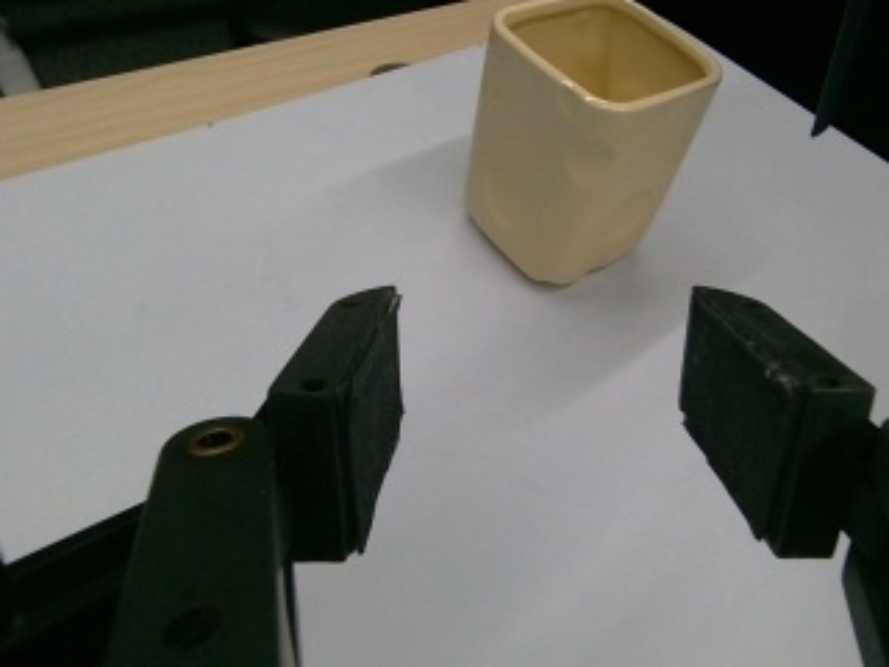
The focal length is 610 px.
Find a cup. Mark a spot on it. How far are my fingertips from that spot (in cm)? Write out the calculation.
Where the fingertips would meet: at (556, 373), depth ≈ 11.4 cm
Cup: at (601, 79), depth ≈ 31.0 cm
Ahead = object depth - fingertip depth = 31.0 - 11.4 = 19.6 cm
Right of the fingertips ≈ 4.0 cm
Down from the fingertips ≈ -13.9 cm
Total distance = √(ahead² + right² + down²) = √(19.6² + 4.0² + (-13.9)²) = 24.4 cm
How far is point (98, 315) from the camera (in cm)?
26.3
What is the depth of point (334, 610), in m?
0.208
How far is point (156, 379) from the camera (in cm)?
24.9
